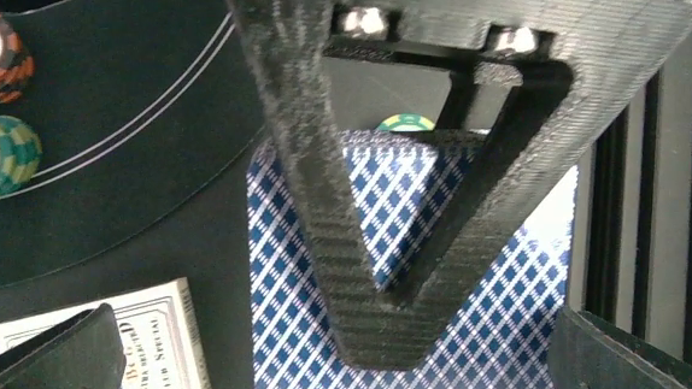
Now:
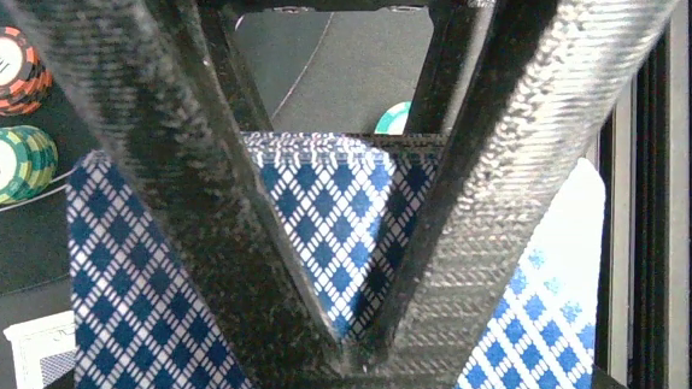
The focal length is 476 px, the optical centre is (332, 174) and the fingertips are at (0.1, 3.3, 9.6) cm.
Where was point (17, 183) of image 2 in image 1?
[0, 178]
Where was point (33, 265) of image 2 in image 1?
[13, 261]
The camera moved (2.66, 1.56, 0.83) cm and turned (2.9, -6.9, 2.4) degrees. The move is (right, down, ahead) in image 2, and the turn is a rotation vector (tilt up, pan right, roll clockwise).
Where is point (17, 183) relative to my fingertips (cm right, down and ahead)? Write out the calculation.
Match in image 1: (0, 178)
Lens distortion: small
With the camera's turn undone = (0, 178) rotated by (-2.9, 6.9, -2.4) degrees = (79, 213)
Disparity in x = 79 − 17 = 62 px
Pixels from centre = 79 − 332 = -253 px
Depth = (focal length × move right − pixels from centre × move ahead) / disparity = (476 × 2.66 − (-253) × 0.83) / 62 = (1266.16 − (-209.99)) / 62 = 1476.15 / 62 = 23.8 cm
Right of the camera ≈ -16.0 cm
Down from the camera ≈ 0.5 cm
From the fingertips = (right, down, depth) − fingertips = (-16.0, 0.5, 23.8) − (0.1, 3.3, 9.6) = (-16.1, -2.8, 14.2) cm
Between the fingers? no
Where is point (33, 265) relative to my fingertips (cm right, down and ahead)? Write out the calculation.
Match in image 1: (13, 261)
Lens distortion: small
With the camera's turn undone = (13, 261) rotated by (-2.9, 6.9, -2.4) degrees = (91, 291)
Disparity in x = 91 − 33 = 58 px
Pixels from centre = 91 − 332 = -241 px
Depth = (focal length × move right − pixels from centre × move ahead) / disparity = (476 × 2.66 − (-241) × 0.83) / 58 = (1266.16 − (-200.03)) / 58 = 1466.19 / 58 = 25.3 cm
Right of the camera ≈ -16.2 cm
Down from the camera ≈ 4.9 cm
From the fingertips = (right, down, depth) − fingertips = (-16.2, 4.9, 25.3) − (0.1, 3.3, 9.6) = (-16.3, 1.6, 15.7) cm
Between the fingers? no
